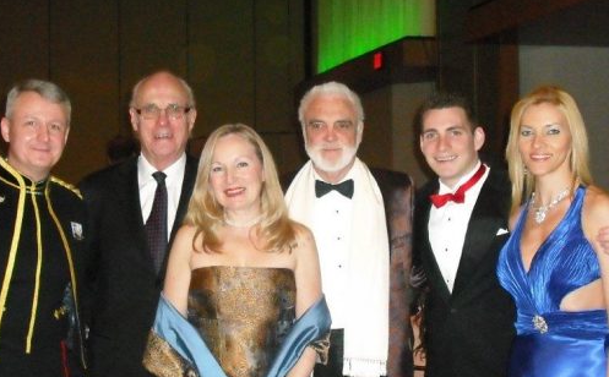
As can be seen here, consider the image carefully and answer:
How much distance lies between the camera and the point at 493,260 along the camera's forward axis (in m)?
3.20

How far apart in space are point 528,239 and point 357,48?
859 centimetres

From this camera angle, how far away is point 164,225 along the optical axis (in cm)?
336

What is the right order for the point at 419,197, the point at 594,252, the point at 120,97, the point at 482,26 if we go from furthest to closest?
the point at 120,97 → the point at 482,26 → the point at 419,197 → the point at 594,252

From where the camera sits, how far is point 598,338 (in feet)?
9.30

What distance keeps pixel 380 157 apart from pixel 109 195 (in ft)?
23.5

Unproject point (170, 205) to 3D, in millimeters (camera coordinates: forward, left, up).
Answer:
(3396, 444, -55)

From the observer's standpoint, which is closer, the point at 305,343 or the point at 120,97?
the point at 305,343

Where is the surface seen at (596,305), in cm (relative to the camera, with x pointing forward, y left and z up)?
(287, -82, -33)

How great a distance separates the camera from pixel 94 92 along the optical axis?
42.2ft

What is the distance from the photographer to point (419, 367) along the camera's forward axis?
4.14m

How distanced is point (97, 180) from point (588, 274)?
5.26 feet

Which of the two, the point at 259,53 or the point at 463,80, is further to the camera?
the point at 259,53

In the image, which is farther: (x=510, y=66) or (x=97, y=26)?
(x=97, y=26)

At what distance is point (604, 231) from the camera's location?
2796 millimetres

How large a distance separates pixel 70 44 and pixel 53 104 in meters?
10.2

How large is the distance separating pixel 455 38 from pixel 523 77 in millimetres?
816

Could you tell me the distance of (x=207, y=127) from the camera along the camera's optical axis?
13.1m

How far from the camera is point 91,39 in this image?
12908 millimetres

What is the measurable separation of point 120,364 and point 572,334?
4.58 feet

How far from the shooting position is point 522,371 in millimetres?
2944

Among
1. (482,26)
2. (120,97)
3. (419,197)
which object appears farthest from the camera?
(120,97)

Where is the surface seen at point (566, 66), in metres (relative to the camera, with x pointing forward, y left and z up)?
(8.17, -2.08, 0.96)
